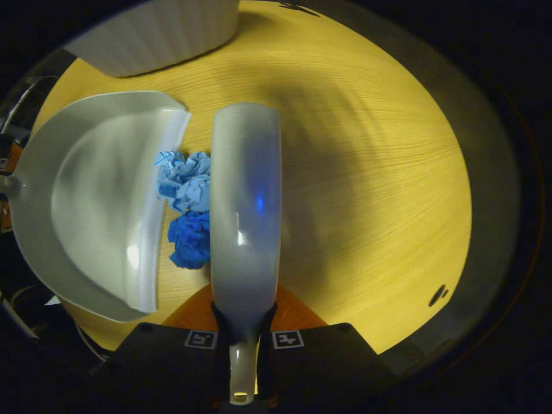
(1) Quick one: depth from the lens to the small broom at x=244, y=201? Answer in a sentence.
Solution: Looking through the camera, the small broom at x=244, y=201 is about 8.4 cm away.
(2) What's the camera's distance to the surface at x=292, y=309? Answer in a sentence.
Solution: Measured from the camera, the surface at x=292, y=309 is 9.6 cm away.
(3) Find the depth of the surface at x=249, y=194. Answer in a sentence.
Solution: The surface at x=249, y=194 lies at roughly 8.5 cm from the camera.
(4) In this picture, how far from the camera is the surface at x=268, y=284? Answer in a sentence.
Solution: The distance from the camera to the surface at x=268, y=284 comes out to 9.0 cm.
